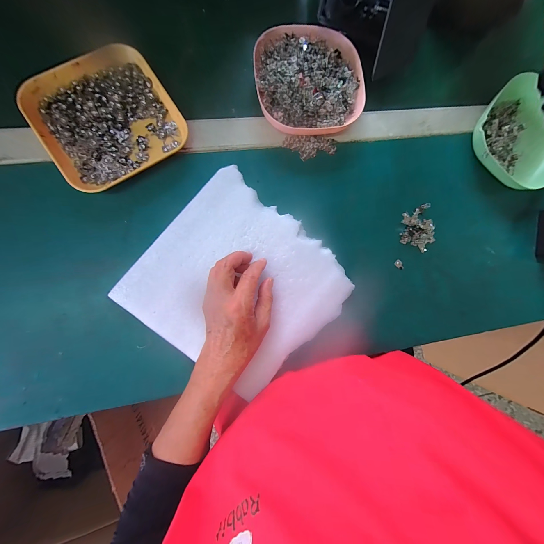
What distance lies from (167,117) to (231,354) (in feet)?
0.955

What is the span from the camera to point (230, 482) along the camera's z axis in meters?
0.212

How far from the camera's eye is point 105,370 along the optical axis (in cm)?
28.7

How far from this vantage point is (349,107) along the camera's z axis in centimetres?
30.1

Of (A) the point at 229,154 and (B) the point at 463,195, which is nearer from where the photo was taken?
(A) the point at 229,154

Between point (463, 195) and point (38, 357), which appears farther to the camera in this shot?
point (463, 195)

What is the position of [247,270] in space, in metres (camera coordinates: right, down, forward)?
(-0.027, -0.001, 0.257)

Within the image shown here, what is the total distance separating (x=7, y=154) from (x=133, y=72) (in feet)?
0.570

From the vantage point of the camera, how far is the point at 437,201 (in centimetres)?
33.9

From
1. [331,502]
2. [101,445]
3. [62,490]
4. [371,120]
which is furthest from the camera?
[62,490]

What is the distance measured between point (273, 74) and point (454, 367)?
1.280 m

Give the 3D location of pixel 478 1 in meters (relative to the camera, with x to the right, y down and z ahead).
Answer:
(0.295, -0.388, 0.333)

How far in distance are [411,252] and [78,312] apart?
0.451 m

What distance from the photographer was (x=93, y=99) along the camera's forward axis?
27.3cm

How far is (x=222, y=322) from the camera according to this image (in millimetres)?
238

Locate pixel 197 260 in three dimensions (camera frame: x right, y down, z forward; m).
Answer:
(-0.092, -0.014, 0.285)

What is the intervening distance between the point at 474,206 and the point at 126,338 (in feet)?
1.681

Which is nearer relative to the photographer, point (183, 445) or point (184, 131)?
point (183, 445)

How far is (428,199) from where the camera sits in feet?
1.107

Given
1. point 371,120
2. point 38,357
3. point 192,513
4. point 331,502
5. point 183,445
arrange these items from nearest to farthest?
point 331,502 < point 192,513 < point 183,445 < point 38,357 < point 371,120

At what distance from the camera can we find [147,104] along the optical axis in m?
0.282

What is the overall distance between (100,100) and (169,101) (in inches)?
3.11

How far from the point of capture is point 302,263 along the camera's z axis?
0.995 ft
